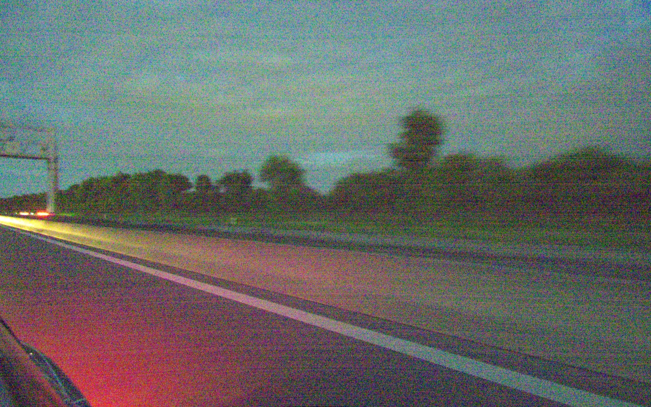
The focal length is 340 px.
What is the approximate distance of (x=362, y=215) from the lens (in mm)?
34120

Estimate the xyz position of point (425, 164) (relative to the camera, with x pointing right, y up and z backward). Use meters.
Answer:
(9.24, 3.23, -29.80)

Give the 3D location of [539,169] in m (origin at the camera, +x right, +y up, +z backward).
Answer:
(15.59, 2.30, -24.08)

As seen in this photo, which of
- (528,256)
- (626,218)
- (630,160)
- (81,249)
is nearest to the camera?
(528,256)

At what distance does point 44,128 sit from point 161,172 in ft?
153

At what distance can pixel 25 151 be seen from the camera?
81.8 ft

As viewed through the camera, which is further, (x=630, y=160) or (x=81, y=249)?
(x=630, y=160)

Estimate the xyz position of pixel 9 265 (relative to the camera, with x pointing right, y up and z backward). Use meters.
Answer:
(-8.41, -1.64, -9.15)

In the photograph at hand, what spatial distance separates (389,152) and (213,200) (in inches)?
1216

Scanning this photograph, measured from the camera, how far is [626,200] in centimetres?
2048

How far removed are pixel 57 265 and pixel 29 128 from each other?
22.9 m

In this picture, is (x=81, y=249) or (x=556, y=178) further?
(x=556, y=178)

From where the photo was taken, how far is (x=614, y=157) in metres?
21.8

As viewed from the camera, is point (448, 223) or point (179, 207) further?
point (179, 207)

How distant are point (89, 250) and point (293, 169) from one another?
98.0 ft

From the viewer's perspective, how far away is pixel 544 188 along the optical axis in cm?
2471

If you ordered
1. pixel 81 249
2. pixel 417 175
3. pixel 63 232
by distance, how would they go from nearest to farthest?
1. pixel 81 249
2. pixel 63 232
3. pixel 417 175

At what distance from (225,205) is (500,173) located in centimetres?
3592

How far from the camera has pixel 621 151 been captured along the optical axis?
21453mm

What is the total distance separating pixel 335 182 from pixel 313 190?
5232mm

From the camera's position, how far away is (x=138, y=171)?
7608cm

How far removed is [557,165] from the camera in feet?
75.8

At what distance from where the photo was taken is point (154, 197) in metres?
68.1
